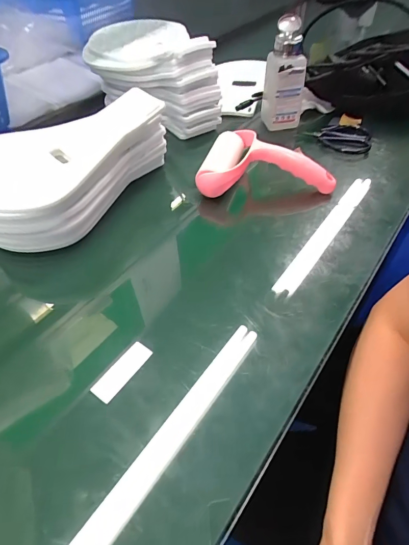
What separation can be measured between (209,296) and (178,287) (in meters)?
0.139

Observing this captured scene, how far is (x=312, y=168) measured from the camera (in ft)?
1.475

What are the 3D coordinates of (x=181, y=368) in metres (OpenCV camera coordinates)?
(-0.088, 0.372, 1.344)

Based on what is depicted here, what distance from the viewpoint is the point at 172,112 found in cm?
56.9

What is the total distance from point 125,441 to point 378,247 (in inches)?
48.10

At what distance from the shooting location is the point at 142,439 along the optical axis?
51.68 inches

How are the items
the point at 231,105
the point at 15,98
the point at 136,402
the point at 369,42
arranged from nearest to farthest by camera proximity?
the point at 369,42, the point at 15,98, the point at 231,105, the point at 136,402

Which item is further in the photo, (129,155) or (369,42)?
(369,42)

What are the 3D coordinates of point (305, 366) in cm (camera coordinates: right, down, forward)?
(9.0, 8.4, 30.7)

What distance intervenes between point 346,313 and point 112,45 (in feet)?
1.913

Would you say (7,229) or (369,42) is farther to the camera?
(369,42)

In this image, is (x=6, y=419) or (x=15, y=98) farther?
(x=15, y=98)

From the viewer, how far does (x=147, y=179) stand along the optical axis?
1.716ft

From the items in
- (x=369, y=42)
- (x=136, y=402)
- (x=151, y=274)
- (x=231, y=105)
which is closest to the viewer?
(x=369, y=42)

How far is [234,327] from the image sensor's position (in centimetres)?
137.1

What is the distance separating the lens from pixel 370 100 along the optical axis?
0.572 meters

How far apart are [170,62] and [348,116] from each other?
0.304 meters

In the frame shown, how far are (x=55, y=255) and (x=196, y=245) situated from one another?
73.2cm

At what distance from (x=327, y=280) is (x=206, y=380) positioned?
0.827 m

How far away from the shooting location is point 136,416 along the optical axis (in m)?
1.319

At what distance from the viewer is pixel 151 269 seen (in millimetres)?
1079

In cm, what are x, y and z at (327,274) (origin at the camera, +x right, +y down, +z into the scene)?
(13.2, 0.2, 37.3)

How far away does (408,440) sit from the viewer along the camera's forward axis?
33.2cm
